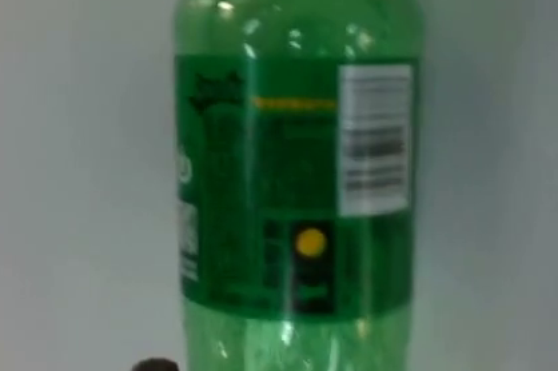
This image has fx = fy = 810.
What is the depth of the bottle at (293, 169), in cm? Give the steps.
Real size ≈ 5.8 cm
Opposite edges: (178, 169), (414, 169)
Apparent size = 414 − 178 = 236 px
Depth = focal length × real size ÷ apparent size = 810 × 5.8 ÷ 236 = 19.9 cm
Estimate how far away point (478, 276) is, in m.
0.242
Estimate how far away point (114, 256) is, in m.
0.254
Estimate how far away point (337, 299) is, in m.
0.189
